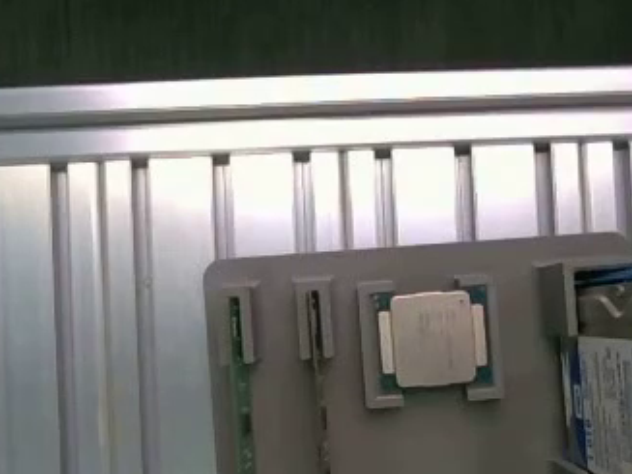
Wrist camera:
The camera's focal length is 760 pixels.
How far off is pixel (x=240, y=343) from the square processor chip at (x=433, y=341)?
Answer: 0.089m
Determine whether the square processor chip at (x=433, y=341) is positioned at a distance of less than 0.7m from the camera.
Answer: Yes
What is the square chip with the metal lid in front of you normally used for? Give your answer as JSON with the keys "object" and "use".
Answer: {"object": "computer processor", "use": "carrying out a computer's instructions and calculations"}
Range to the ram at (x=323, y=467)?
Answer: 0.352m
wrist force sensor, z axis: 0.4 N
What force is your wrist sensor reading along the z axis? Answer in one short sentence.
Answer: My wrist force sensor reads 0.4 N along the z axis.
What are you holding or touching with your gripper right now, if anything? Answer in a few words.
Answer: Nothing that can be seen.
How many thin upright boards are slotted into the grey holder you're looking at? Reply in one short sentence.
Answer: There are two thin boards slotted into the grey holder.
